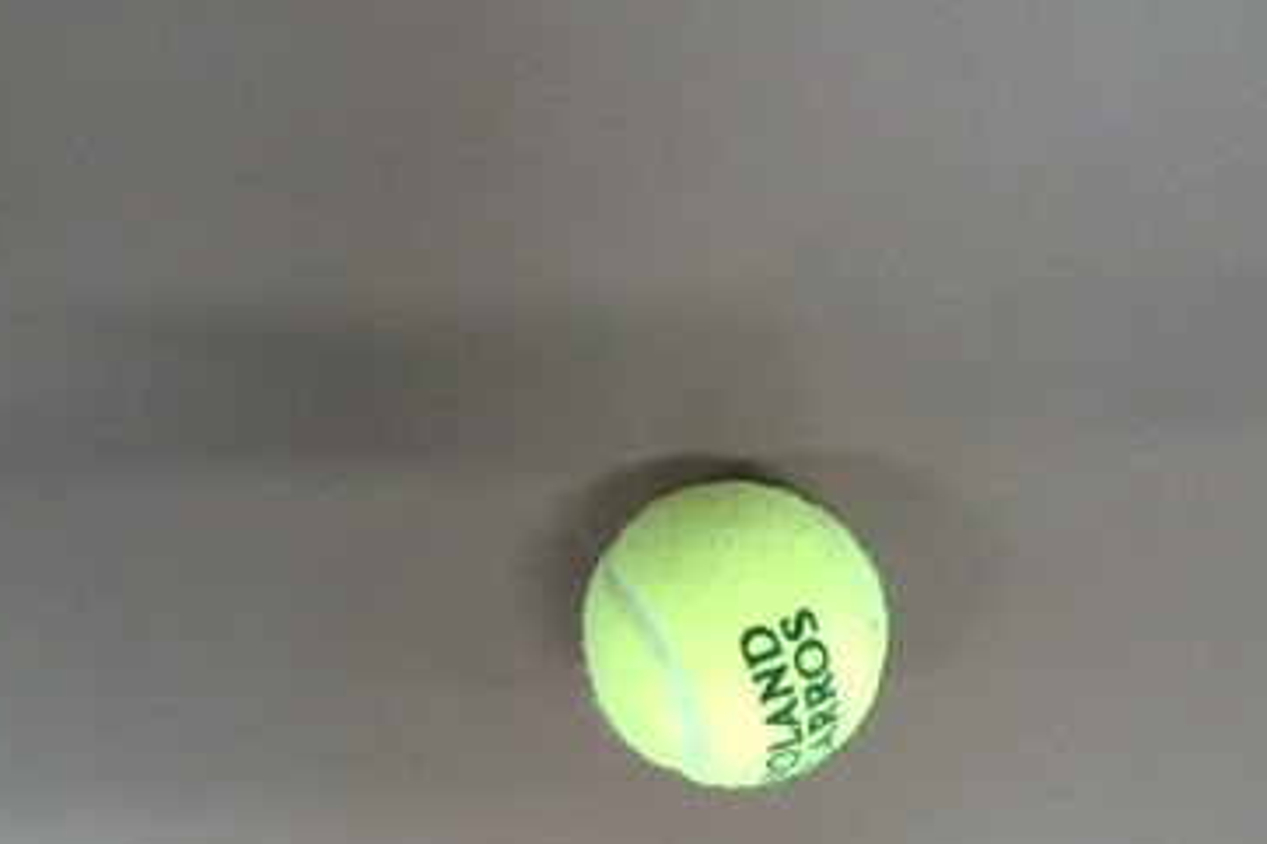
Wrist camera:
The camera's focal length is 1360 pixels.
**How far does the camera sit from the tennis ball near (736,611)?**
10.9 inches.

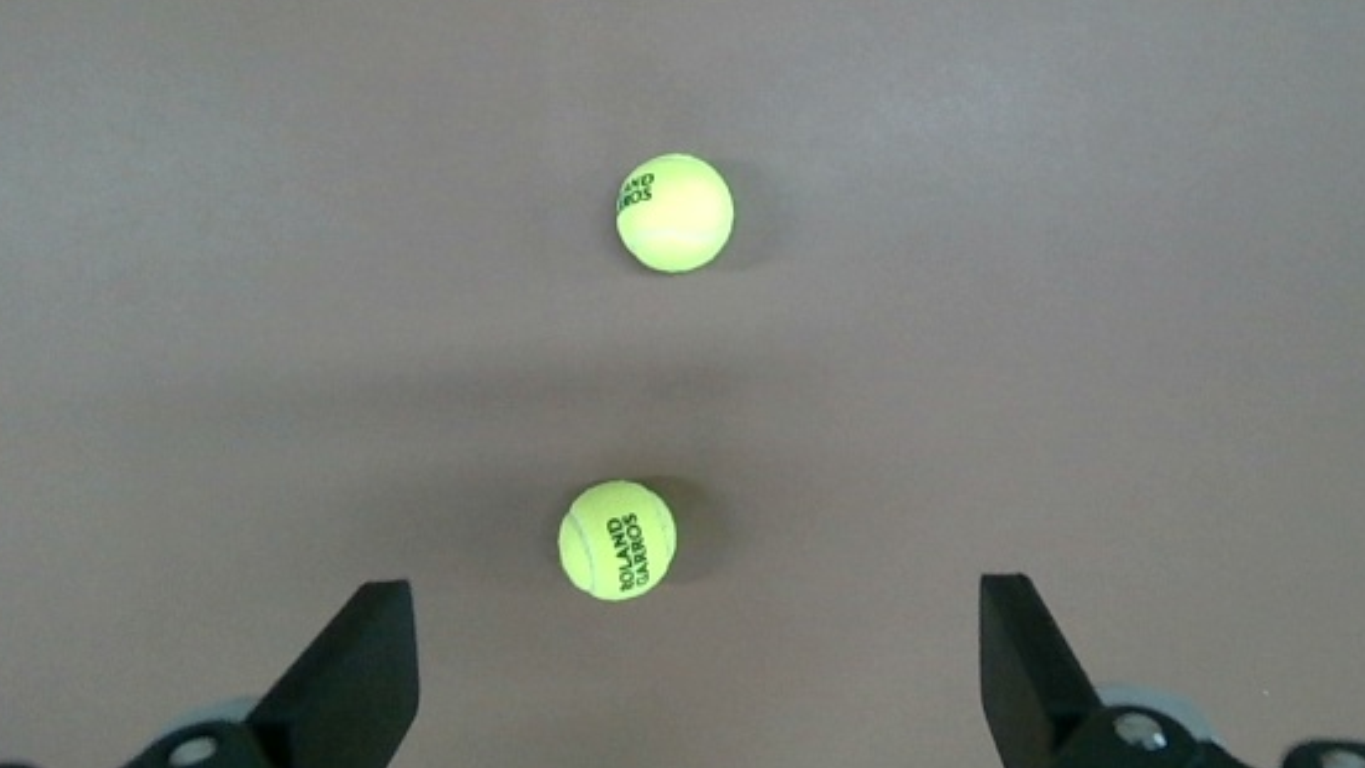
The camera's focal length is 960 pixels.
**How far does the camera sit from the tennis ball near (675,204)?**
20.9 inches.

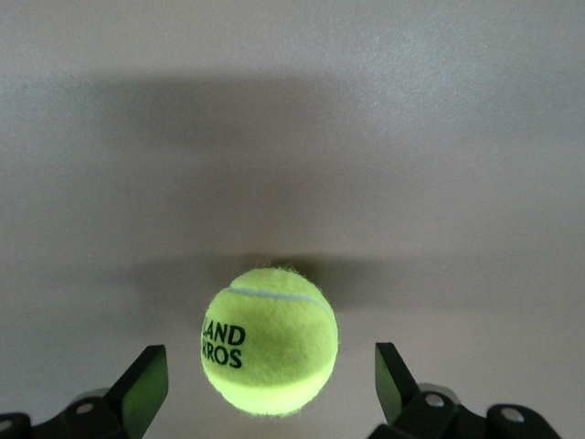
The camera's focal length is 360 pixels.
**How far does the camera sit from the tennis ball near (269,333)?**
5.9 inches.

